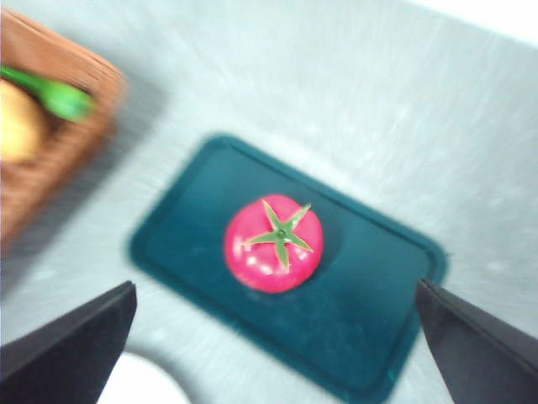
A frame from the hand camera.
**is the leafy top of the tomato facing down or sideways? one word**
Up

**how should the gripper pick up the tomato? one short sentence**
Grip it gently around its sides so it doesn't get squashed.

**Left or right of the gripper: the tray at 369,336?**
right

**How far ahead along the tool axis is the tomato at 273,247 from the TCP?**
around 15.6 cm

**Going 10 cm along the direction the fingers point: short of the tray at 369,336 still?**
yes

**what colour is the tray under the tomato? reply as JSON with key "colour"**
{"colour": "dark teal"}

